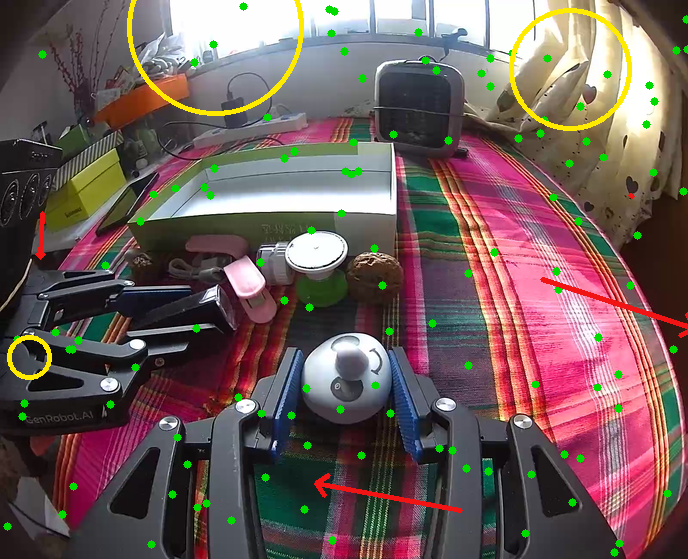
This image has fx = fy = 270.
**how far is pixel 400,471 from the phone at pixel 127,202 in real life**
About 18.3 in.

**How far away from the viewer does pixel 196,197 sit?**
Looks like 10.7 in.

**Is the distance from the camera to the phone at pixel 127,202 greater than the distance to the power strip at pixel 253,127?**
no

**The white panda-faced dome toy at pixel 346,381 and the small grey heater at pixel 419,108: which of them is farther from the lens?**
The more distant is the small grey heater.

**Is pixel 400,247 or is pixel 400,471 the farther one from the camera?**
I'd go with pixel 400,247.

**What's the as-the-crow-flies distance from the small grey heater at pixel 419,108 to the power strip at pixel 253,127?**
They're about 13.5 in apart.

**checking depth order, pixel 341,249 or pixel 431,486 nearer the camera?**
Pixel 431,486 is closest.

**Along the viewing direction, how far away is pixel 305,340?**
Somewhere near 5.4 in.

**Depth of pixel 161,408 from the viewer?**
Its depth is about 4.3 in.

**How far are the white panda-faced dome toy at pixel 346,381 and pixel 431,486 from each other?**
Just about 2.4 in.

